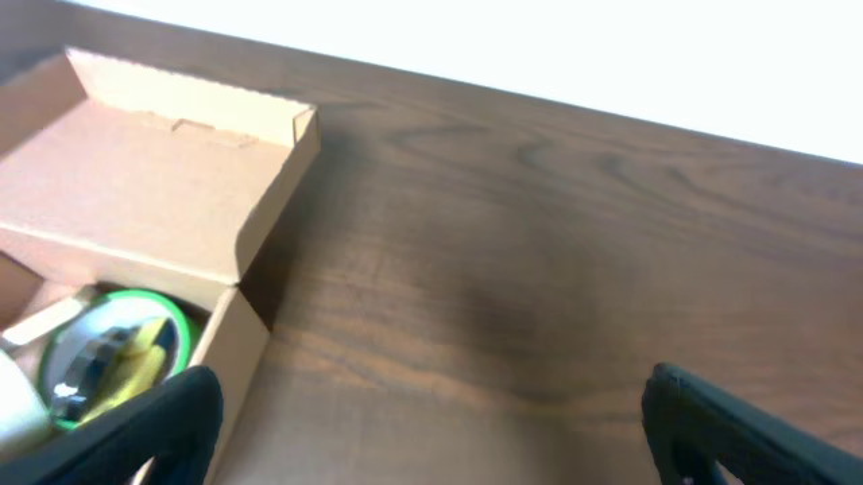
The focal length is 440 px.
Q1. Say how far the tool tip is from the box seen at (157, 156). Tell me briefly.
A1. Roughly 309 millimetres.

